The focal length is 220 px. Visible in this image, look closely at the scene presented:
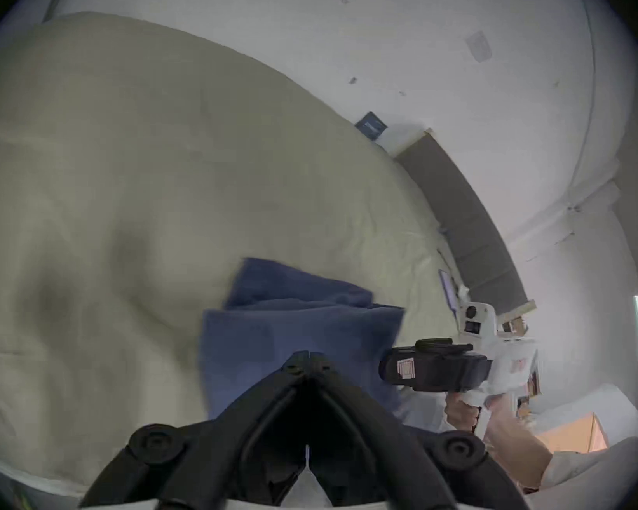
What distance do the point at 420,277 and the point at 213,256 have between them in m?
0.553

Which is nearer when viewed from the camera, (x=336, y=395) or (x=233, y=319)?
(x=336, y=395)

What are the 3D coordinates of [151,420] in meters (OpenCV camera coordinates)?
(-0.117, 0.116, 0.094)

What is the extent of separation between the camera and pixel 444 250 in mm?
926

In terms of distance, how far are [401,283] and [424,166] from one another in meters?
1.010

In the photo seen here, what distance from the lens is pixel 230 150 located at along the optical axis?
0.279 m

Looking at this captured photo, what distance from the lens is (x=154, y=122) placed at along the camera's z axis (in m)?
0.200

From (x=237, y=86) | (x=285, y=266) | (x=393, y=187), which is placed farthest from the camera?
(x=393, y=187)

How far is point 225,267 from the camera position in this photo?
201 mm

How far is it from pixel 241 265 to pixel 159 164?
5.95 inches

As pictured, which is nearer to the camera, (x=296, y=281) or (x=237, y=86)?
(x=296, y=281)

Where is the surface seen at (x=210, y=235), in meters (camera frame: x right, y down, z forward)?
(-0.109, -0.021, 0.204)

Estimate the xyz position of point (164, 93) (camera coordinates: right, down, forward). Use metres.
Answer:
(-0.242, -0.262, 0.230)

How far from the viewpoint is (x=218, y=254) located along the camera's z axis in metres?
0.201

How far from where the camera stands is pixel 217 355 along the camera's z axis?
15.4 centimetres

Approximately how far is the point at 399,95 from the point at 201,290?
1369mm

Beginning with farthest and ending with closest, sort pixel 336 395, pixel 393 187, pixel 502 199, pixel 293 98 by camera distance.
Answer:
1. pixel 502 199
2. pixel 393 187
3. pixel 293 98
4. pixel 336 395

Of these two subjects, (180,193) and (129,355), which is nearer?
(129,355)

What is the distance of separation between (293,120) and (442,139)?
53.66 inches

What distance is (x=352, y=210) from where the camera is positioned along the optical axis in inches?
18.08

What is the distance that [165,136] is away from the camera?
0.206 m

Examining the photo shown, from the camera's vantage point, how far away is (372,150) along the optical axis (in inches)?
36.93

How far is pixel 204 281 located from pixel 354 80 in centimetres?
119.3
